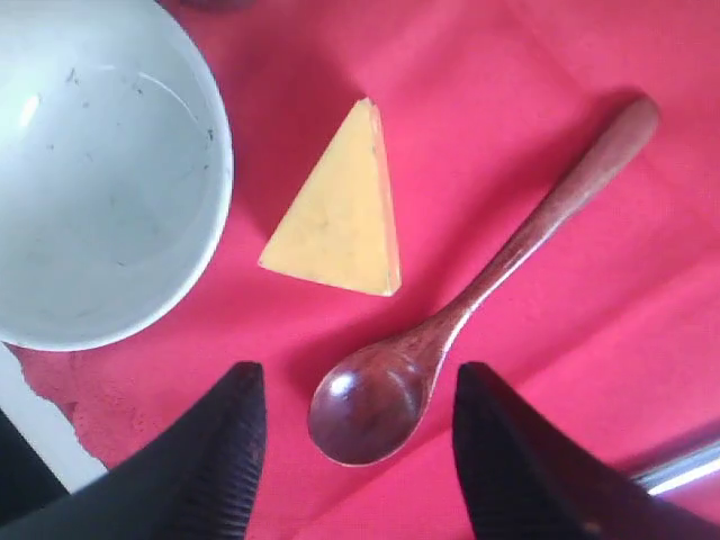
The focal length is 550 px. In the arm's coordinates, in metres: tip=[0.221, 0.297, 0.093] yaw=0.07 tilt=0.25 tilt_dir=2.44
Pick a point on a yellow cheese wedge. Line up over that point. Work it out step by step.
Yellow cheese wedge: at (333, 239)
Where the gripper would land: (404, 284)
Error right in the picture: about -0.022 m
Error up in the picture: about 0.023 m
Picture right, in the arm's axes = (cos(yaw), sin(yaw)) = (cos(0.07), sin(0.07)) = (0.998, 0.070)
Picture up, in the arm's axes = (-sin(yaw), cos(yaw)) = (-0.070, 0.998)
Move = error right * picture right + error up * picture up = -0.022 * (0.998, 0.070) + 0.023 * (-0.070, 0.998) = (-0.024, 0.021) m
Target = tip + move = (0.221, 0.297) + (-0.024, 0.021) = (0.197, 0.318) m
Distance to move = sqrt((-0.024)^2 + 0.021^2) = 0.032 m
Already lined up (within 0.02 m)? 0.032 >= 0.02, so no
